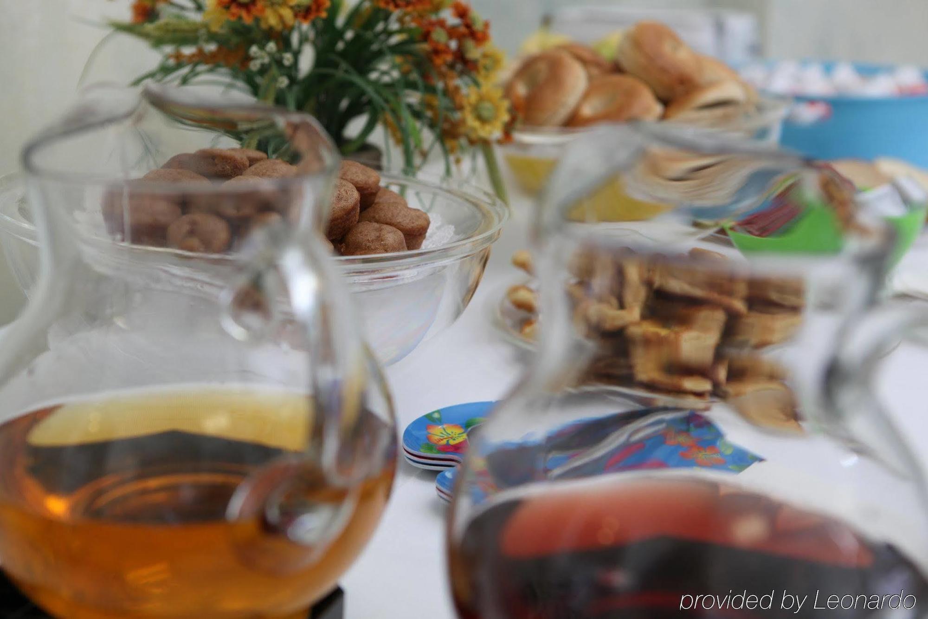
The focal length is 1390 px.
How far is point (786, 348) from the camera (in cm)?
51.3
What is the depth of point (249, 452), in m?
0.536
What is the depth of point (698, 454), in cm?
57.1
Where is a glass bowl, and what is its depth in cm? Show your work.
Location: (555, 141)
Opposite edges: (510, 172), (780, 130)
Size in pixels = sqrt((780 - 510)**2 + (172 - 130)**2) = 273 px
Real size ~ 25.0 cm
Distance = focal length * real size / size in pixels = 1390 * 25.0 / 273 = 127.3 cm
